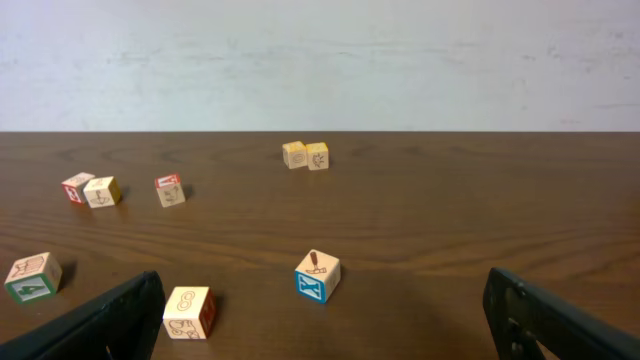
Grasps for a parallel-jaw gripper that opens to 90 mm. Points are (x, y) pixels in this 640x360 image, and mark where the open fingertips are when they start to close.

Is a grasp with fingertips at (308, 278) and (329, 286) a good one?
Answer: No

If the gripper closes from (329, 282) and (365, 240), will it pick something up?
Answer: No

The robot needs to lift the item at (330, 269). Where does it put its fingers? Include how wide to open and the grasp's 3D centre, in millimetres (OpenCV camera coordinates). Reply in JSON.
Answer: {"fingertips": [[282, 301], [343, 259]], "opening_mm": 74, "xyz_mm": [-2, 93, 301]}

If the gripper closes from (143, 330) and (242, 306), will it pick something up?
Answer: Yes

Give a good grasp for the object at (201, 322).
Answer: [[163, 320], [224, 321]]

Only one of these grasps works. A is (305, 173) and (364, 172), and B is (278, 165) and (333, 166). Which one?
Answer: B

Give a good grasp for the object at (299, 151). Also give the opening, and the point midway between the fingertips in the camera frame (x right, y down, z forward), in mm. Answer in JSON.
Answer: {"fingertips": [[276, 165], [335, 166]], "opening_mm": 87, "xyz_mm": [-17, -19, 481]}

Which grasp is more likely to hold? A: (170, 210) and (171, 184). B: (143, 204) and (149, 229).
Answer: A

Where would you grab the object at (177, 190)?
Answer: [[161, 208], [185, 185]]

